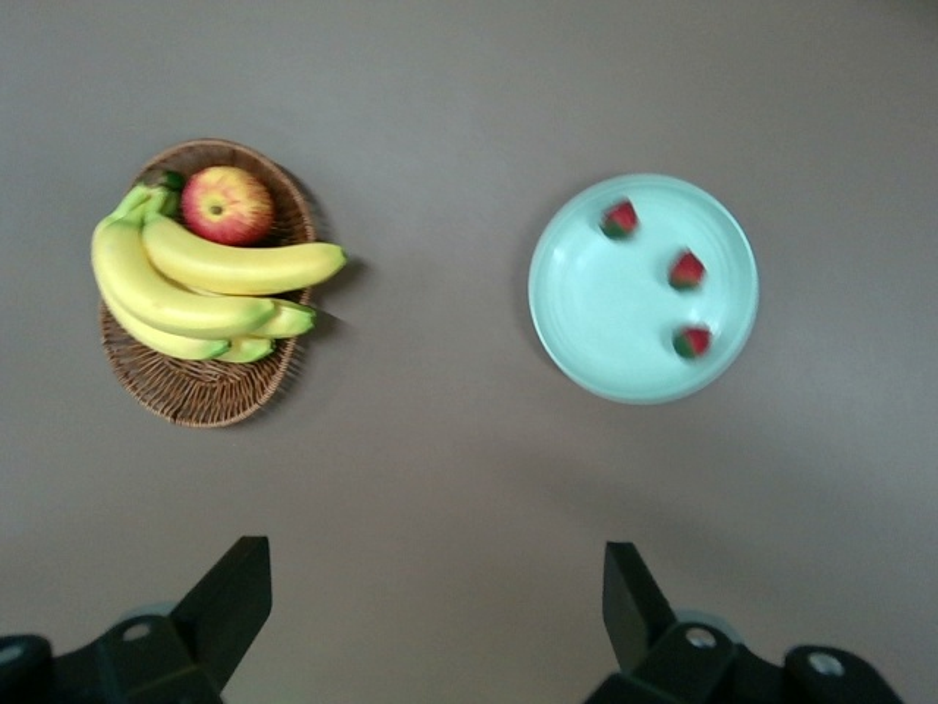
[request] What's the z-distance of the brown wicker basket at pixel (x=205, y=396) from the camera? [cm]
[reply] 58.0 centimetres.
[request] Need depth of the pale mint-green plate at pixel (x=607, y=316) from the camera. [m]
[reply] 0.534 metres.
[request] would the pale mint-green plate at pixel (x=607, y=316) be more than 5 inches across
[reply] Yes.
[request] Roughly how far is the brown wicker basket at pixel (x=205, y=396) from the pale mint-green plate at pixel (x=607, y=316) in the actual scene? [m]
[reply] 0.411 metres.
